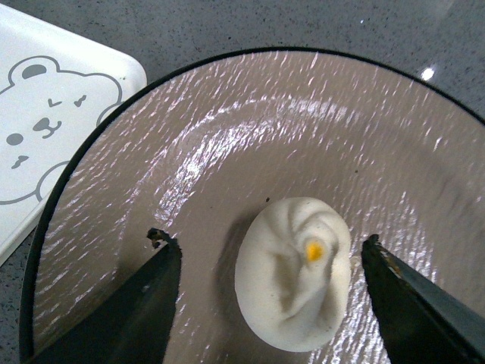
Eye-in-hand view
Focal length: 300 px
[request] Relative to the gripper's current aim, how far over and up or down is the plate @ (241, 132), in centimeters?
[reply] 0.9 cm to the left, then 1.4 cm up.
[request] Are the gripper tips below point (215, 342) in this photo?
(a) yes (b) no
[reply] (b)
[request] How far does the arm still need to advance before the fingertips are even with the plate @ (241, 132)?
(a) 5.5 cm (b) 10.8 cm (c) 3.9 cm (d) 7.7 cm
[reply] (d)
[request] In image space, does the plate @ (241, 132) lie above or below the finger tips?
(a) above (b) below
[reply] (a)
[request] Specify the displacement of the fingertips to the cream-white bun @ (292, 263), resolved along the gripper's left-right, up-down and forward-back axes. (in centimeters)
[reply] 0.9 cm to the right, then 0.6 cm down, then 0.0 cm forward.
